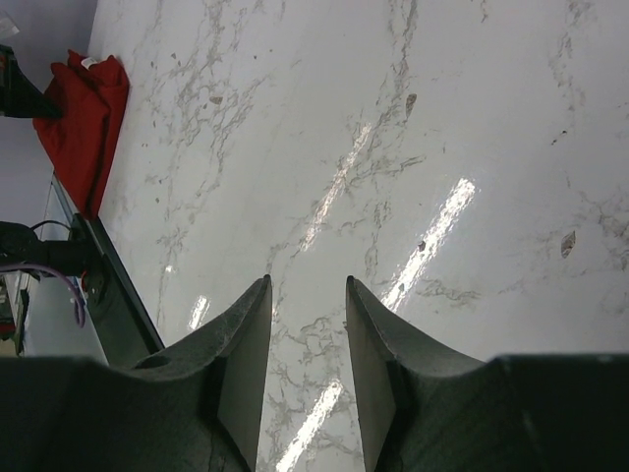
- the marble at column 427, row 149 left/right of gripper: right
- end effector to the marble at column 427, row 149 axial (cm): 12.1
